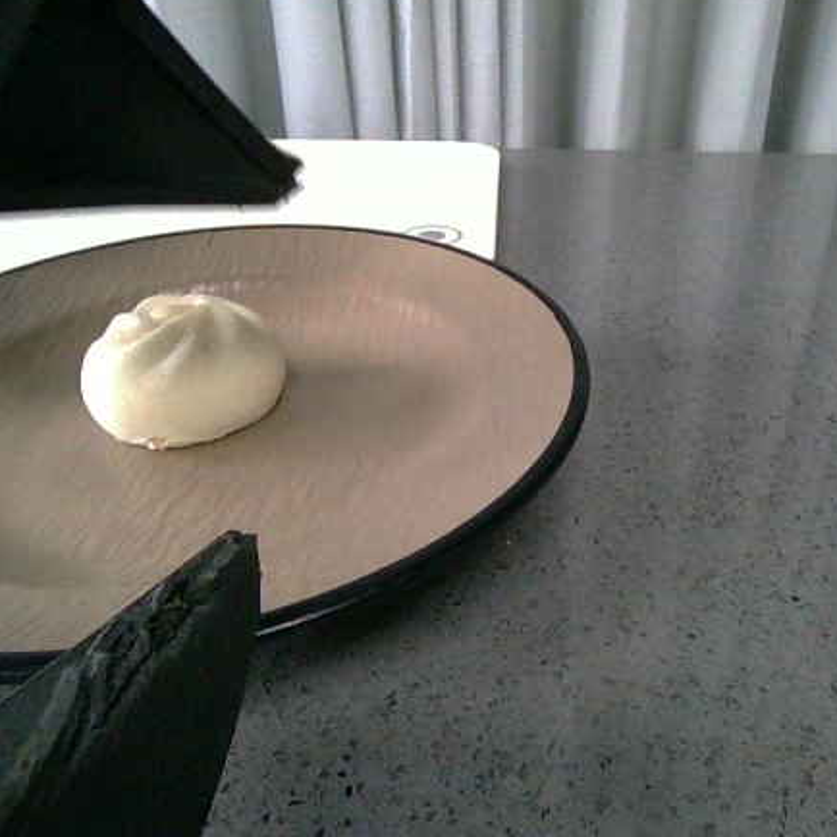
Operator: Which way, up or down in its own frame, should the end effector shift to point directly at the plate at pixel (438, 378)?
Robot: Down.
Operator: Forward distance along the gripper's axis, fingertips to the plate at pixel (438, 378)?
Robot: About 0.143 m.
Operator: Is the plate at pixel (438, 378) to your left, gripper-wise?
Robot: Yes.
